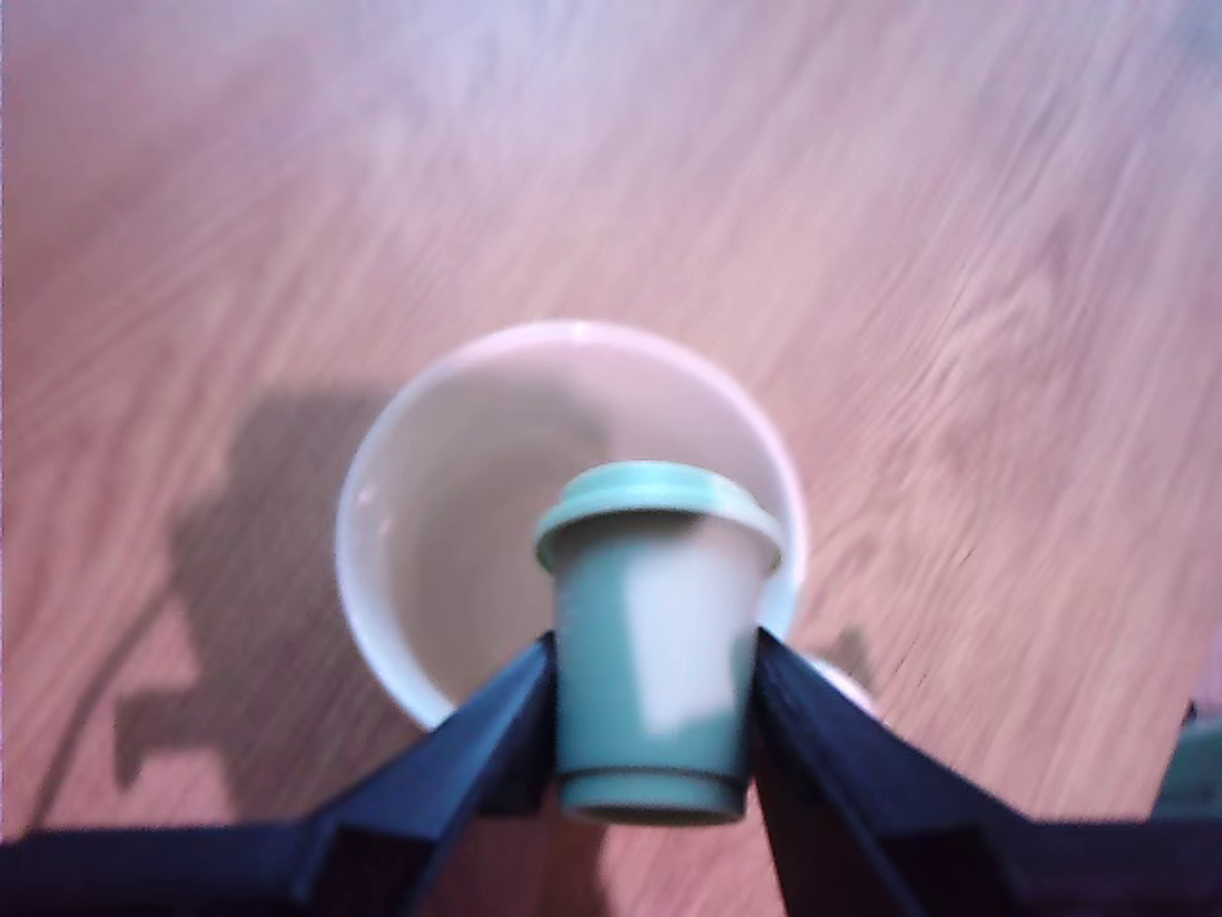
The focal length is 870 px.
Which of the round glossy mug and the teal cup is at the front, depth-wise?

The teal cup.

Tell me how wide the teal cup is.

1.0in.

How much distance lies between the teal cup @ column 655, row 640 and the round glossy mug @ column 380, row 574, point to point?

2.6in.

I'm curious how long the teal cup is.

1.8in.

